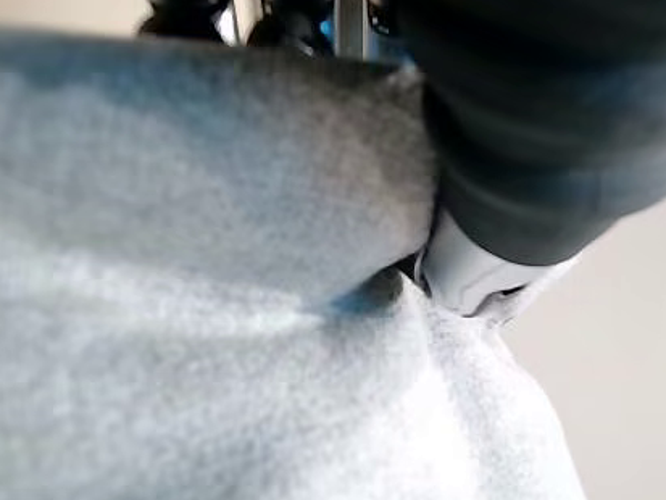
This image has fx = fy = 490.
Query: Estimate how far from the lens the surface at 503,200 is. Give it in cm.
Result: It's 7.2 cm away.
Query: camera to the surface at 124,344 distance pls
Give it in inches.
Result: It's 3.6 in away.
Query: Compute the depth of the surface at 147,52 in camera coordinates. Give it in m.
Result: Roughly 0.084 m from the viewpoint.
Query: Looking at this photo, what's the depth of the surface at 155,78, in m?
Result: The surface at 155,78 sits about 0.083 m away.
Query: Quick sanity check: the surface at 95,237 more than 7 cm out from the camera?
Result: Yes
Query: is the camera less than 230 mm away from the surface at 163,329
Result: Yes
